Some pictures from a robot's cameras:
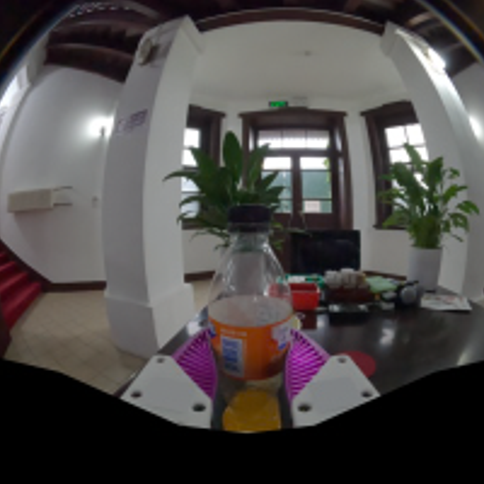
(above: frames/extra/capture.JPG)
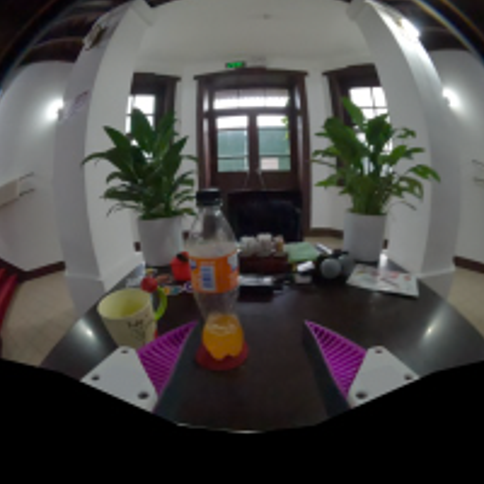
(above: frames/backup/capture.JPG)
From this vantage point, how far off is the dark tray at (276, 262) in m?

~0.61 m.

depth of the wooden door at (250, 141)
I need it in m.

~3.47 m.

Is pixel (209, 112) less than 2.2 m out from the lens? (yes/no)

No.

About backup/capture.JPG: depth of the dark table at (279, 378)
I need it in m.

~0.25 m.

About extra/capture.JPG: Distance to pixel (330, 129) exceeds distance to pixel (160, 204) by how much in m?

~2.02 m.

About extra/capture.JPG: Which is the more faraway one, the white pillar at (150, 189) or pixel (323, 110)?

Pixel (323, 110).

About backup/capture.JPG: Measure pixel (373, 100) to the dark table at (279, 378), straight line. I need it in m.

~3.77 m.

